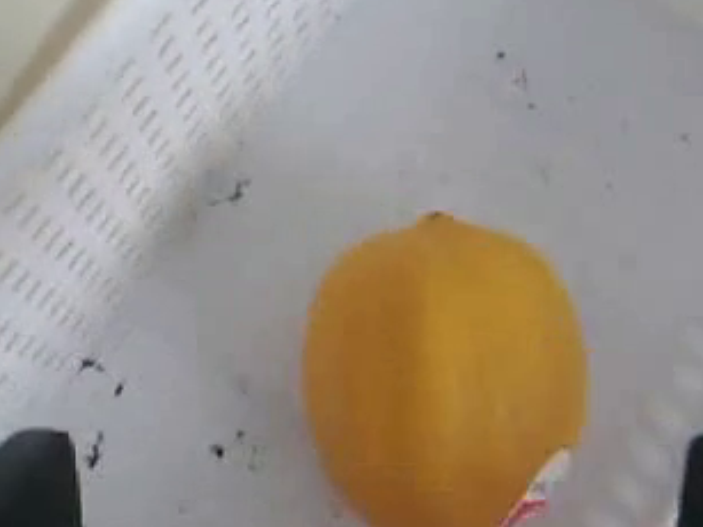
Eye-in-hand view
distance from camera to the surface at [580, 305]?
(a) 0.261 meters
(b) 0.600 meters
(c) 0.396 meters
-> a
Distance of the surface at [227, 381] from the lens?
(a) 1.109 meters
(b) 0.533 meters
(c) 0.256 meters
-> c
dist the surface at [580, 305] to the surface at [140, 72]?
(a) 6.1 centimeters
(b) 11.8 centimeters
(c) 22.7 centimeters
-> b
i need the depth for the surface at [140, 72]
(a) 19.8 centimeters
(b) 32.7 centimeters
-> a
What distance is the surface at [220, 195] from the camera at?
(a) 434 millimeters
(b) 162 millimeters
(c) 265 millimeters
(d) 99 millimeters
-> c
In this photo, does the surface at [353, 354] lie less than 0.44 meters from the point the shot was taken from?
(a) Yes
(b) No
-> a
